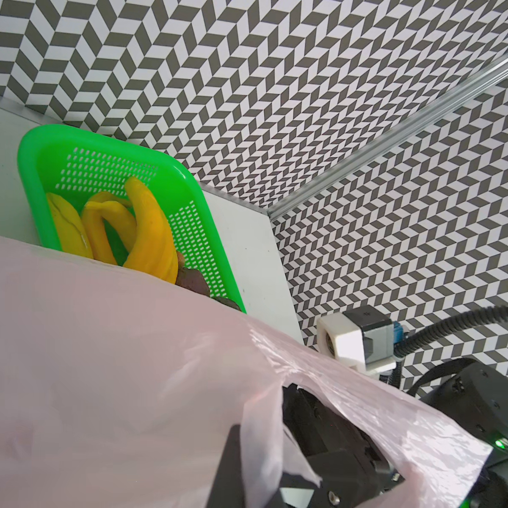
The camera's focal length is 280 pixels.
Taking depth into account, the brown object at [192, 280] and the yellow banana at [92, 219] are 16 centimeters apart.
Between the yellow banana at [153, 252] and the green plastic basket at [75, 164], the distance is 16 centimeters.
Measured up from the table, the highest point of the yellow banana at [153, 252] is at 12 centimeters.
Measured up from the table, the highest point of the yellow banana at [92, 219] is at 7 centimeters.
